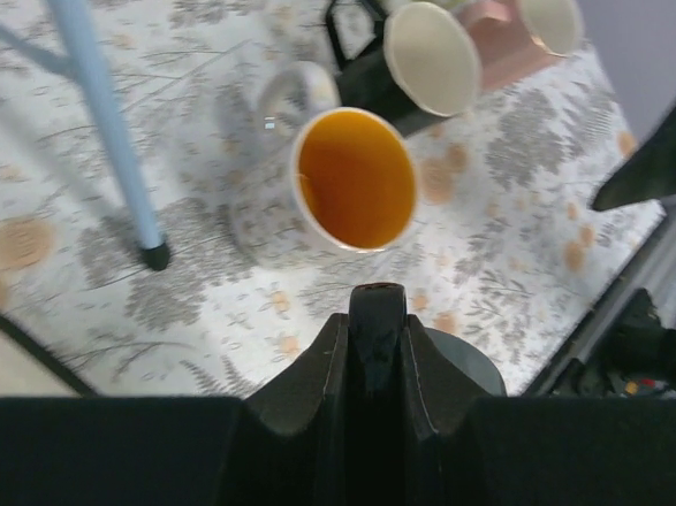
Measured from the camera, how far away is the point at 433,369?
9.5 centimetres

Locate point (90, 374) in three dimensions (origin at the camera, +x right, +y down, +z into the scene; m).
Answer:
(-0.151, 0.075, 0.319)

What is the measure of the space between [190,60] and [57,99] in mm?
94

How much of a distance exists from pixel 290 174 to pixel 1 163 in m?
0.179

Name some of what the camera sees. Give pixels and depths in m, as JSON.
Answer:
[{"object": "floral mug", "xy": [340, 188], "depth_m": 0.372}, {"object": "black mug", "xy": [414, 62], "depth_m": 0.345}, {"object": "pink mug", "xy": [523, 27], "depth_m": 0.402}]

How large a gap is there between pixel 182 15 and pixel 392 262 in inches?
9.98

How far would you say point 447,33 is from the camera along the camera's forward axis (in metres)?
0.359

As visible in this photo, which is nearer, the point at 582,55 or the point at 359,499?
the point at 359,499

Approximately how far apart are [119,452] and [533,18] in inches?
20.51

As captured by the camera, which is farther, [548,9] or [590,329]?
[590,329]

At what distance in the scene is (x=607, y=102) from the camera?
25.48 inches

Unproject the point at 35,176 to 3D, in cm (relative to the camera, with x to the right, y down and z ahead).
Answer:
(-18.4, -4.7, 31.9)

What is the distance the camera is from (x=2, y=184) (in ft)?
1.019

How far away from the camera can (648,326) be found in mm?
604

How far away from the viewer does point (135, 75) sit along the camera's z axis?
1.165 feet

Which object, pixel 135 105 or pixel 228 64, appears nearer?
pixel 135 105

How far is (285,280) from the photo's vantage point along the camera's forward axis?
38.8 centimetres

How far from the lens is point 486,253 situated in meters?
0.496
